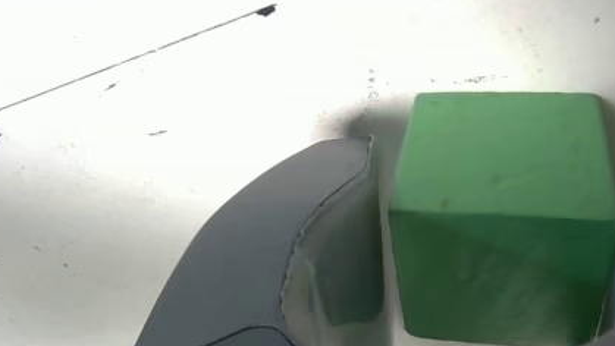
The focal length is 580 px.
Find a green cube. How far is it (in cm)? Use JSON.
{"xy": [504, 220], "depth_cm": 9.7}
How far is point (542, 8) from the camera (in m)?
0.11
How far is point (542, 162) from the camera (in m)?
0.10
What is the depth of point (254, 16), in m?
0.13
